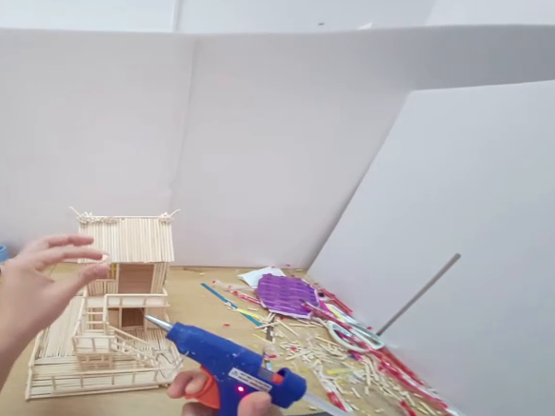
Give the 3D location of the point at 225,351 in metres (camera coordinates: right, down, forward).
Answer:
(-0.029, 0.133, 0.201)

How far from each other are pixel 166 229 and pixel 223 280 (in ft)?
1.116

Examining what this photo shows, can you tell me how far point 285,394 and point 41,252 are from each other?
0.232m

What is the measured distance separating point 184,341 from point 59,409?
0.321 metres

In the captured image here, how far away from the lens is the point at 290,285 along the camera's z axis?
0.771 metres

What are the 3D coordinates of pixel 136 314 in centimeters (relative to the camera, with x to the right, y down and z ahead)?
(-24.3, 26.7, 50.1)

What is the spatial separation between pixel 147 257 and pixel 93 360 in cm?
23.1

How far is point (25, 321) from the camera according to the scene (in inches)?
6.69

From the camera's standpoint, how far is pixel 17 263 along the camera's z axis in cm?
18.2

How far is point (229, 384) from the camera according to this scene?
19.5 cm

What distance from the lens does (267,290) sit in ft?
2.377

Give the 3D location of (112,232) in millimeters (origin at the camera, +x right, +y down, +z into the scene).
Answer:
(-237, 41, 414)

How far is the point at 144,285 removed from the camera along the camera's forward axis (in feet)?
1.727

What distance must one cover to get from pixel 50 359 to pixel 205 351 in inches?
14.63

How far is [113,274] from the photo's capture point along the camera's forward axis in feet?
1.370

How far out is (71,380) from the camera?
307 mm

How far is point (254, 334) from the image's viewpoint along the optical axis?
567 millimetres

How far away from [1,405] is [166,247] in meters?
0.388
